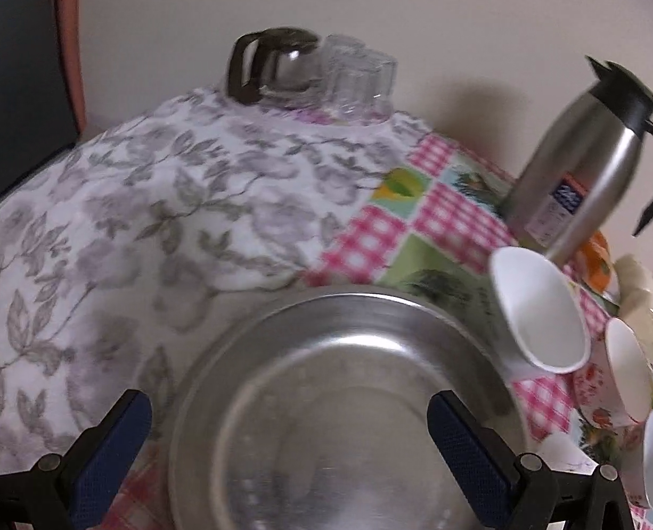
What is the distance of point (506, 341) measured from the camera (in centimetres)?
19.4

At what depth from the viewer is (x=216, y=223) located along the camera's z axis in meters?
0.265

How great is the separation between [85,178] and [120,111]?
2.881ft

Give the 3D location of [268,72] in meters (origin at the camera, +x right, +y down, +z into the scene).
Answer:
(-0.070, -0.264, 0.383)

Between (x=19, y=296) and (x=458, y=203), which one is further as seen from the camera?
(x=458, y=203)

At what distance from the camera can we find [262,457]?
0.163m

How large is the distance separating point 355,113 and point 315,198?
0.170 meters

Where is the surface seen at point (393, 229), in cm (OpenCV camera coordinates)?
(6.4, -3.5, 30.5)

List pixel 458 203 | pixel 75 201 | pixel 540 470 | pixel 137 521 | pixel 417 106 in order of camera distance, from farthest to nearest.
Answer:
pixel 417 106, pixel 458 203, pixel 75 201, pixel 137 521, pixel 540 470

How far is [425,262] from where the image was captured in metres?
0.290

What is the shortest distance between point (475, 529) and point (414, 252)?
0.235m

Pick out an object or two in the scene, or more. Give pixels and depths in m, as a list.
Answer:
- steel basin [342, 465]: 0.170 m

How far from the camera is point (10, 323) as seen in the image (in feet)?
0.533

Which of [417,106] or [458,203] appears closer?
[458,203]

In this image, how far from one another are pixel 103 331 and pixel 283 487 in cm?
15.9

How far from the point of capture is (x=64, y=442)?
5.15 inches

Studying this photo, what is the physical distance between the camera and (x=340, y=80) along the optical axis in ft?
1.202

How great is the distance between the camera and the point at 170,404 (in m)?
0.169
